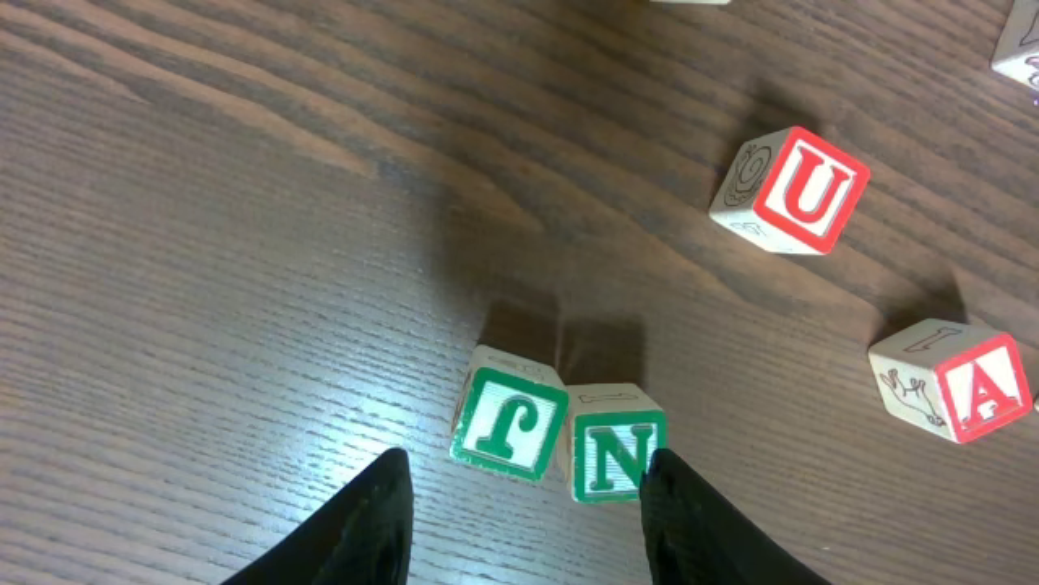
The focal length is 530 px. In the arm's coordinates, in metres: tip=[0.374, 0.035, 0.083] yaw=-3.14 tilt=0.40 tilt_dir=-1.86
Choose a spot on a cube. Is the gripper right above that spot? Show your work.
Cube: at (510, 413)
Where the gripper would land: (493, 392)
Gap right in the image: about 0.005 m
Gap up in the image: about -0.007 m
Image right, in the arm's axes = (cos(yaw), sin(yaw)) = (cos(-3.14), sin(-3.14)) = (-1.000, -0.002)
Image up, in the arm's axes = (-sin(yaw), cos(yaw)) = (0.002, -1.000)
Move = gap right * image right + gap up * image up = 0.005 * (-1.000, -0.002) + (-0.007) * (0.002, -1.000) = (-0.005, 0.007) m
Goal = tip + move = (0.374, 0.035) + (-0.005, 0.007) = (0.369, 0.042) m
Length of the move = sqrt((-0.005)^2 + 0.007^2) = 0.009 m
Lined up (within 0.02 m)? 0.009 < 0.02, so yes
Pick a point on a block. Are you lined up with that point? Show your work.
Block: at (784, 203)
Where the gripper would land: (493, 392)
Gap right in the image: about 0.088 m
Gap up in the image: about 0.057 m
Image right, in the arm's axes = (cos(yaw), sin(yaw)) = (cos(-3.14), sin(-3.14)) = (-1.000, -0.002)
Image up, in the arm's axes = (-sin(yaw), cos(yaw)) = (0.002, -1.000)
Move = gap right * image right + gap up * image up = 0.088 * (-1.000, -0.002) + 0.057 * (0.002, -1.000) = (-0.088, -0.057) m
Goal = tip + move = (0.374, 0.035) + (-0.088, -0.057) = (0.286, -0.022) m
Length of the move = sqrt((-0.088)^2 + (-0.057)^2) = 0.105 m
Lined up (within 0.02 m)? 0.105 >= 0.02, so no
